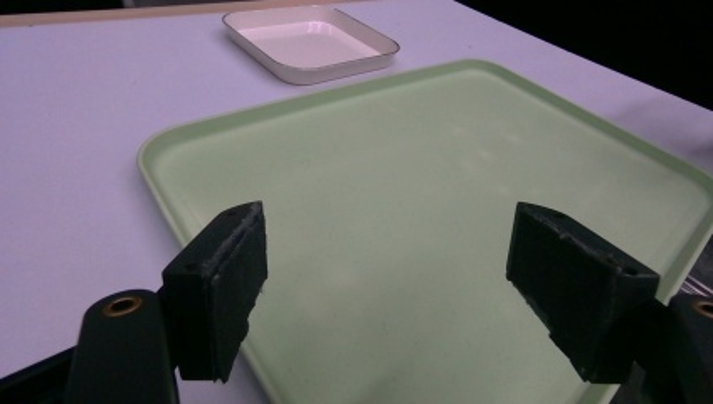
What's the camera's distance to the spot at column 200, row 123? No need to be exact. Approximately 25 centimeters.
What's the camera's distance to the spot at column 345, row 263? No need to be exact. Approximately 20 centimeters.
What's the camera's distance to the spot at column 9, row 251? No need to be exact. Approximately 18 centimeters.
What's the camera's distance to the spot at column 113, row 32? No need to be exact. Approximately 36 centimeters.
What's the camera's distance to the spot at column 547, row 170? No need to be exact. Approximately 29 centimeters.
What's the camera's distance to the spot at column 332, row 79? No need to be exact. Approximately 35 centimeters.
